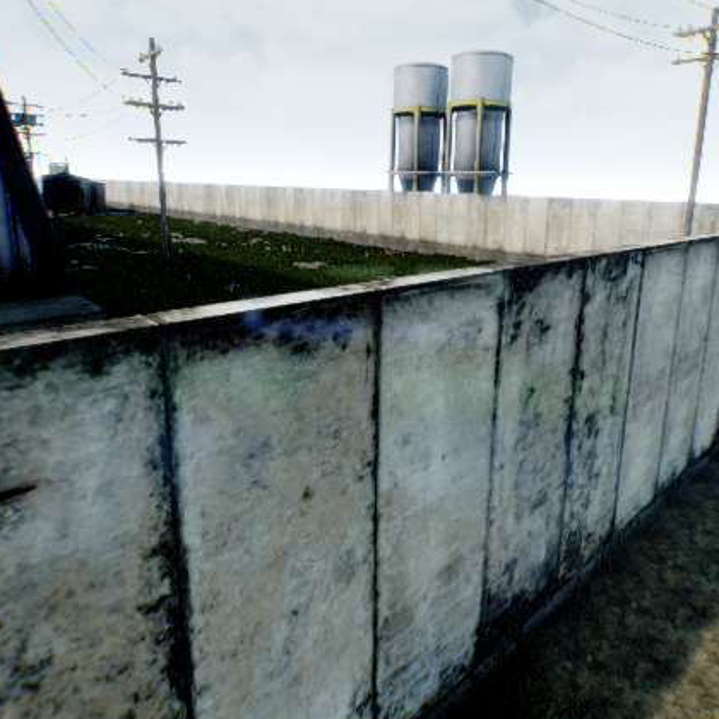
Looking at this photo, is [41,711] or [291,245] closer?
[41,711]

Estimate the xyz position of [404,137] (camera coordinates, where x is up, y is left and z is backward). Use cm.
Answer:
(1680, -349, -3948)

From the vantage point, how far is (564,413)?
4.98 meters

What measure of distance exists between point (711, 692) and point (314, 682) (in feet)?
12.7

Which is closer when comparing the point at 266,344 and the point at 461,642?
the point at 266,344

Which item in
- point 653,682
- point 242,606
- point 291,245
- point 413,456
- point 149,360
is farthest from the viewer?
point 291,245

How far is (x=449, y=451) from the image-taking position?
3.96m

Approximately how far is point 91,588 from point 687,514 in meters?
7.69

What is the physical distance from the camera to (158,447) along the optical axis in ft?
8.30

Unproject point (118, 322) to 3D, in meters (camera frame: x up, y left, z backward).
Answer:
(0.17, 1.01, -2.40)

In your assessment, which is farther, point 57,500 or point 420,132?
point 420,132

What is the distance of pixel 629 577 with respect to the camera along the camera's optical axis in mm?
6463

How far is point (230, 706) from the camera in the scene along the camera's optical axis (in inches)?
126

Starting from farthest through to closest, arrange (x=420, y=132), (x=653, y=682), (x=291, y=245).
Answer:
(x=420, y=132)
(x=291, y=245)
(x=653, y=682)

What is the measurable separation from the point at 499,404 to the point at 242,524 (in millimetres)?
2175

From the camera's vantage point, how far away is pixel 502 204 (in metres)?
27.2

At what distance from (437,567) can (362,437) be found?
1.47 meters

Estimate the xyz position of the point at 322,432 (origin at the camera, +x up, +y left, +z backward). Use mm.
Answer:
(-385, 192, -3131)

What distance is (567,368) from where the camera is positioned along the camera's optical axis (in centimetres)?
484

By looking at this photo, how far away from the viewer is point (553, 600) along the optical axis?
573 centimetres

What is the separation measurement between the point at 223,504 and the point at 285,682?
1.32 meters

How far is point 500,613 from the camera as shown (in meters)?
5.03

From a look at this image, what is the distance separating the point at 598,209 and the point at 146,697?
990 inches
